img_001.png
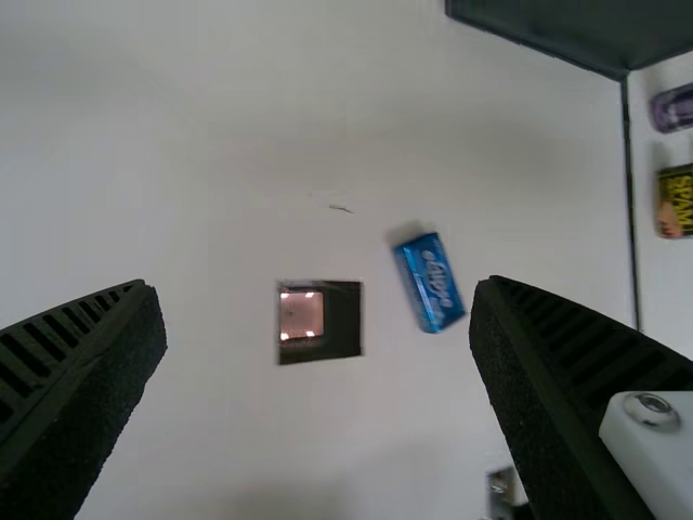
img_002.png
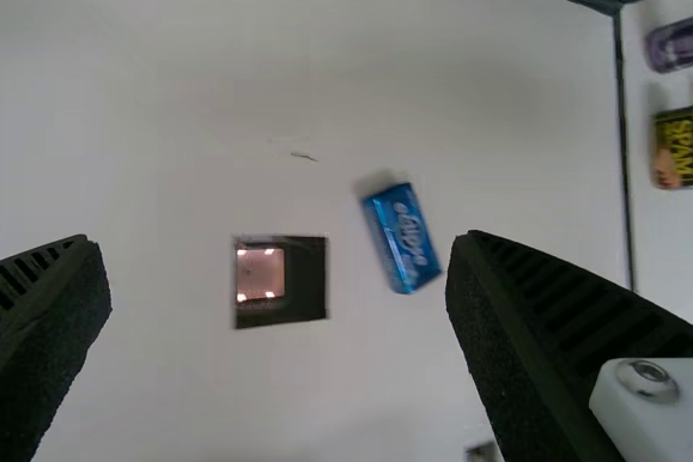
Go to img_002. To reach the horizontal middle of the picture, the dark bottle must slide left.
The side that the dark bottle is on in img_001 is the right.
